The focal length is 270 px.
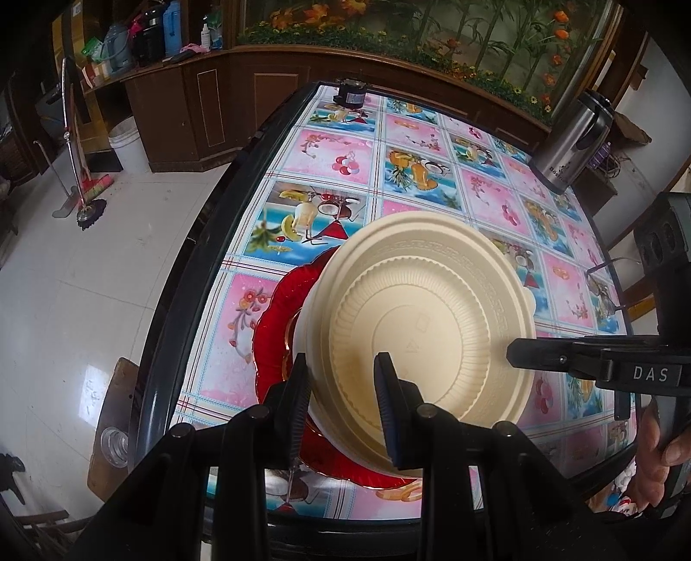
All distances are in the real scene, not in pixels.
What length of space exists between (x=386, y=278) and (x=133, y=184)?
190.0 centimetres

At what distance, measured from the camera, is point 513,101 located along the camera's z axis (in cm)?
91.9

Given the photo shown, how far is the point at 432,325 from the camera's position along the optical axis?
17.6 cm

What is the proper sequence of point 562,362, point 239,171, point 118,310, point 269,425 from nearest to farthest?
point 269,425, point 562,362, point 239,171, point 118,310

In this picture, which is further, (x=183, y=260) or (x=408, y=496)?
(x=183, y=260)

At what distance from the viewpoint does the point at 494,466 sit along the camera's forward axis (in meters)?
0.06

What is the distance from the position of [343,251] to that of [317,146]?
12.97 inches

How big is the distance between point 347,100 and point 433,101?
0.90 meters

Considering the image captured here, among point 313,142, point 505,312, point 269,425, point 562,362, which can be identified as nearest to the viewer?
point 269,425

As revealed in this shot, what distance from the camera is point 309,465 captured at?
14.9cm

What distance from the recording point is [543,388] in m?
0.25

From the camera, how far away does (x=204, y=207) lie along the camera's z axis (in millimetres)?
300

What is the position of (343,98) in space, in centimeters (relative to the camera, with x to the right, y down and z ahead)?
(-0.3, -40.3, 45.0)

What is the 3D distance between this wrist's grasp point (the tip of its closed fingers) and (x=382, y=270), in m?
0.06

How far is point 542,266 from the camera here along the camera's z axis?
346 millimetres

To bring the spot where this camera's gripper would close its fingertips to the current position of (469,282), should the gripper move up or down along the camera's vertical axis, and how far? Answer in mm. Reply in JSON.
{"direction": "up", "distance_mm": 40}

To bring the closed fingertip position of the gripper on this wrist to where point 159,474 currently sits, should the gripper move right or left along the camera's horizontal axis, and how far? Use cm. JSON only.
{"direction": "left", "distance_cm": 5.2}

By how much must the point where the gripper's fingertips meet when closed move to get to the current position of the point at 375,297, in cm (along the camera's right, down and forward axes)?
(2.0, -3.0, 3.6)

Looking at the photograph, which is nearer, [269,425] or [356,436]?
[269,425]

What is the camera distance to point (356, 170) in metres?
0.36

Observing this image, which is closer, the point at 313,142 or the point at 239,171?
the point at 239,171

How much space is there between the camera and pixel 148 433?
168 millimetres

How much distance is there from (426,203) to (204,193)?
1.35 meters

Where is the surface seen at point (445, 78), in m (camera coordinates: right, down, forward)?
(0.473, -1.005, 0.886)

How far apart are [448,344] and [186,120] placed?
155.0 centimetres

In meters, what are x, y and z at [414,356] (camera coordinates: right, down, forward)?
(0.046, 0.043, 0.166)

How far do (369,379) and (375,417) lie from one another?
0.077 feet
